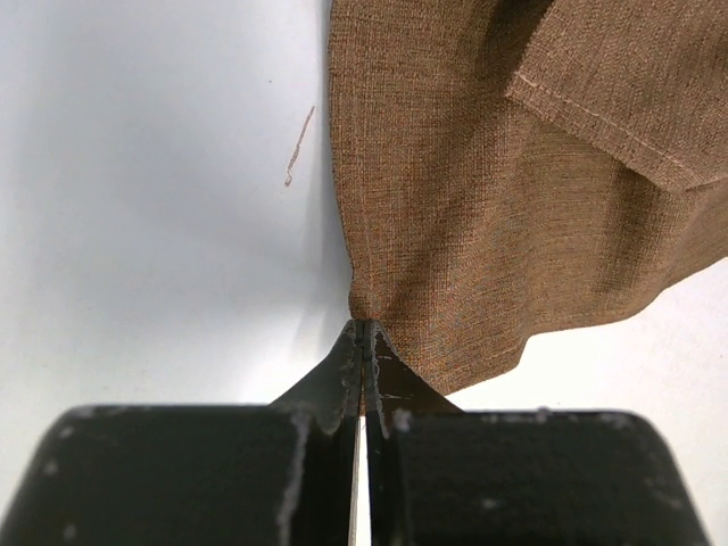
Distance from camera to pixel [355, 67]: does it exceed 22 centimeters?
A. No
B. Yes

A

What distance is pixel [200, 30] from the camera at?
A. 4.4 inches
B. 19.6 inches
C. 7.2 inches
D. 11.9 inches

A

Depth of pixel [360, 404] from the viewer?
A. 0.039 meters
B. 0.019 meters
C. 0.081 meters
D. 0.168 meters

C

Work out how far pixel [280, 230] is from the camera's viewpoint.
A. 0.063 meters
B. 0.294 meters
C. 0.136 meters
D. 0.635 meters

C

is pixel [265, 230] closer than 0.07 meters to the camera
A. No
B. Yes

A

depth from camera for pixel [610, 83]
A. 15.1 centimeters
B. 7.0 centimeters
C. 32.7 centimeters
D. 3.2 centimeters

A

